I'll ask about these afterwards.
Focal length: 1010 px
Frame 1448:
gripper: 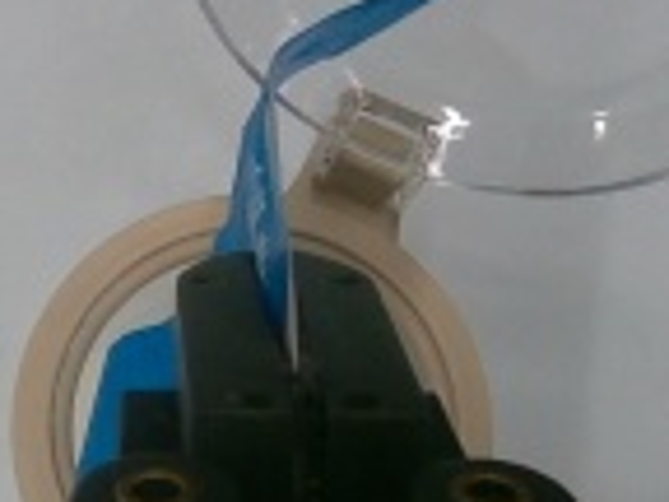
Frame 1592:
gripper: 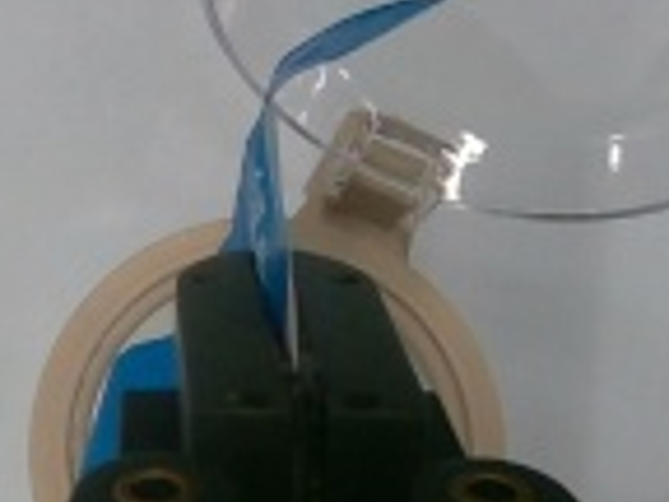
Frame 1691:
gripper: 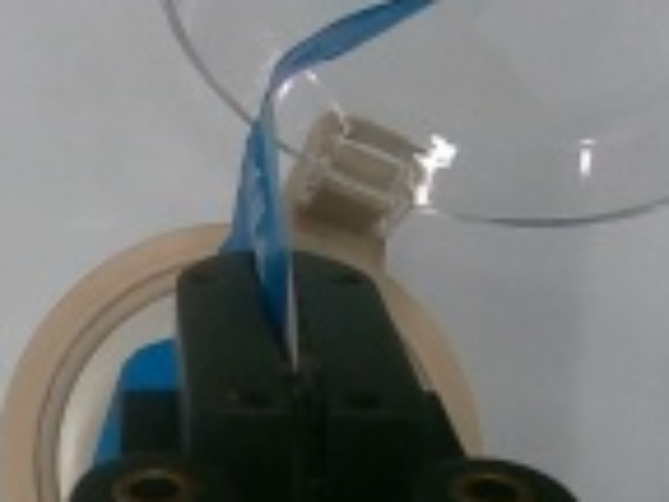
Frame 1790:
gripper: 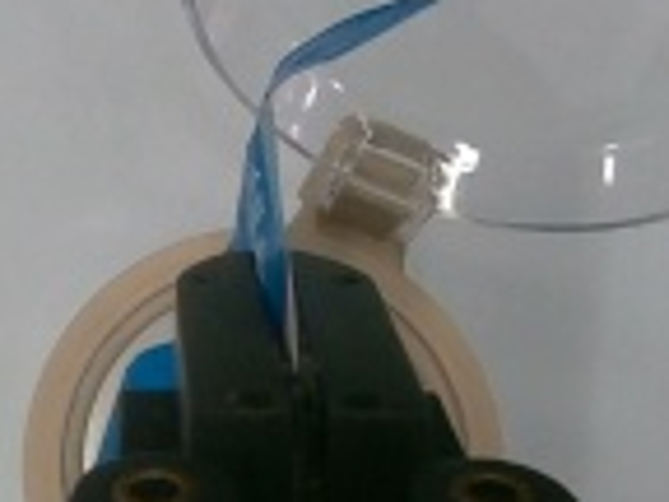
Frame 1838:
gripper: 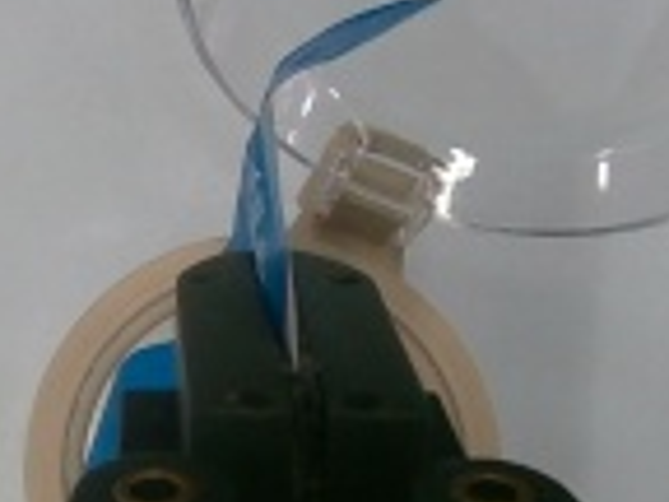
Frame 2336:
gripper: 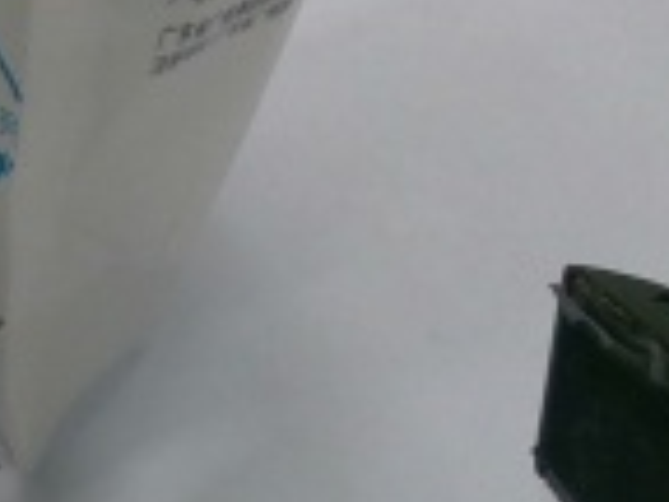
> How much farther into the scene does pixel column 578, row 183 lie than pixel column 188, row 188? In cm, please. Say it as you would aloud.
Ten centimetres.
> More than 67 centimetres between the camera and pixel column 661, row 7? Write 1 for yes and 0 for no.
0
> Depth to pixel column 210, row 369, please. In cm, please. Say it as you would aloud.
Fifteen centimetres.
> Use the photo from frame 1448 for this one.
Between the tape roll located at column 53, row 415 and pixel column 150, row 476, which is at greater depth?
The tape roll located at column 53, row 415.
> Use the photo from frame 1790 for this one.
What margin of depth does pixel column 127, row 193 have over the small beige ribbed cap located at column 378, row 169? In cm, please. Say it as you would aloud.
Ten centimetres.
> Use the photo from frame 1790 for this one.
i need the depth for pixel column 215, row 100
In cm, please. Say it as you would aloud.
Twenty-eight centimetres.
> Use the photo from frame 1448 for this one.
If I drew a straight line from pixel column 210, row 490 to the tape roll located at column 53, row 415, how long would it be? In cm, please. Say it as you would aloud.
Nine centimetres.
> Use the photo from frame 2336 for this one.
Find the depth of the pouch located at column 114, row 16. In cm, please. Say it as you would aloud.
Ten centimetres.
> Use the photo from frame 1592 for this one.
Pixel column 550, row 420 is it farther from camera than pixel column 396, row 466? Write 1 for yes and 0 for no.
1
